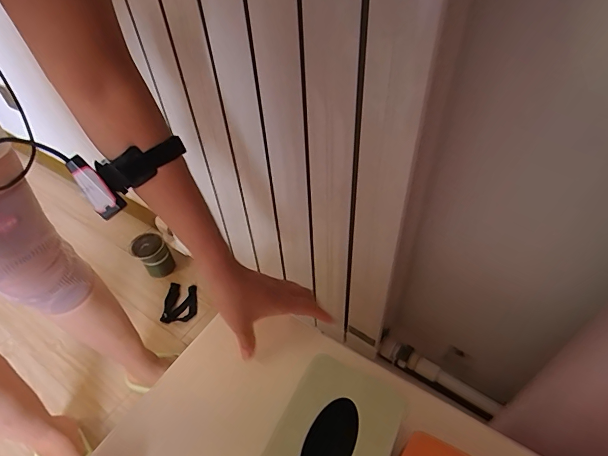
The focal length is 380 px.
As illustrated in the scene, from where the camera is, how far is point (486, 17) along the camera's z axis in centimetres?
47.9

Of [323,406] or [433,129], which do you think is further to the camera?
[433,129]

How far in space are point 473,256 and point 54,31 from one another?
701 millimetres

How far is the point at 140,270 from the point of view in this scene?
3.588 feet

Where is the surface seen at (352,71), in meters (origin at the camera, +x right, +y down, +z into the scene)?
(0.050, -0.160, 0.393)

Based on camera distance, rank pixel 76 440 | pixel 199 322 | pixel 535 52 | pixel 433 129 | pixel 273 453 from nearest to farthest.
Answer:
pixel 273 453 < pixel 535 52 < pixel 433 129 < pixel 76 440 < pixel 199 322

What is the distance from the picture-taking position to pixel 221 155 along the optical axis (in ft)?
2.00

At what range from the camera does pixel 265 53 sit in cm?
44.0

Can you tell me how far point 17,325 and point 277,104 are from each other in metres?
0.98

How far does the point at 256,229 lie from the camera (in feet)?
2.64

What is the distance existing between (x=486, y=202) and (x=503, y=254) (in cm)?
11.1

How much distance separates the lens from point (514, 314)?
738mm

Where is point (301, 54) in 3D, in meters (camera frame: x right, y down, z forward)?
(-0.003, -0.187, 0.412)

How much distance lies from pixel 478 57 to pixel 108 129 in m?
0.51

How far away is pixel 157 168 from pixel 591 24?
413 mm

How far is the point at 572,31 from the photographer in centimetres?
35.7

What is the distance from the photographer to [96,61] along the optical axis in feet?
1.09

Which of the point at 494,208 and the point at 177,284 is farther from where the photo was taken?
the point at 177,284

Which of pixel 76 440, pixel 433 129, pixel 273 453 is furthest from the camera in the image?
pixel 76 440

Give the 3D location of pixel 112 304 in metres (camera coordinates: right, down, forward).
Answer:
(-0.364, 0.146, 0.730)

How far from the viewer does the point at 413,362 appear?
73.9 centimetres

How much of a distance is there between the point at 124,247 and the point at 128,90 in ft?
2.95
